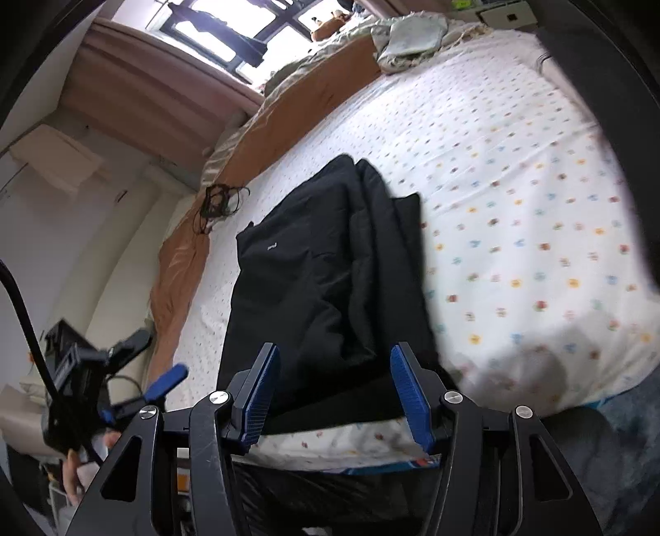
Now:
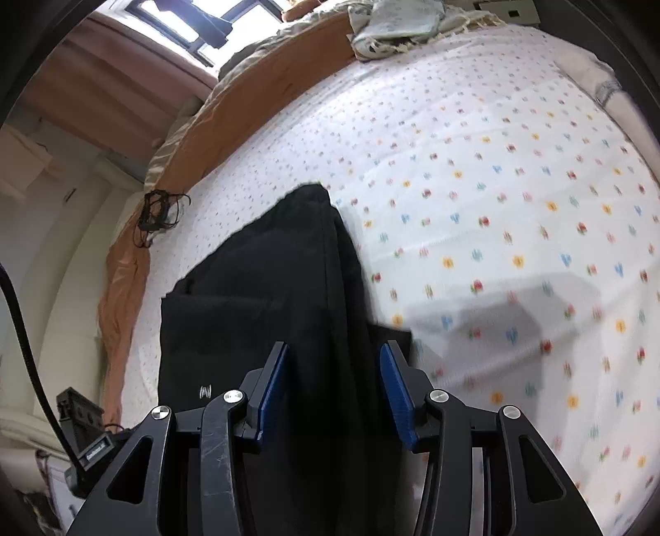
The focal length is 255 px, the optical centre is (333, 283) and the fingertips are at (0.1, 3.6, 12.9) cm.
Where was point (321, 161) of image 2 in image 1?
[364, 141]
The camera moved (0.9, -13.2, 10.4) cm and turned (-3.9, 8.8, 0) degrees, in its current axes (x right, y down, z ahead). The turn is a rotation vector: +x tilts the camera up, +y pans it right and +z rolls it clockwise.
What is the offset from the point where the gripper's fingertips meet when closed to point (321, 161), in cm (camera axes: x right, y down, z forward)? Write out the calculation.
Same point in image 1: (364, 141)
Lens distortion: too large to triangulate
Depth ≈ 28.7 cm
Right of the camera ≈ -1.4 cm
Down from the camera ≈ -15.1 cm
Offset = (right, down, depth) − fingertips = (-1.4, -15.1, 28.7) − (0.1, 3.6, 12.9) = (-1.5, -18.7, 15.8) cm
Between the fingers? no
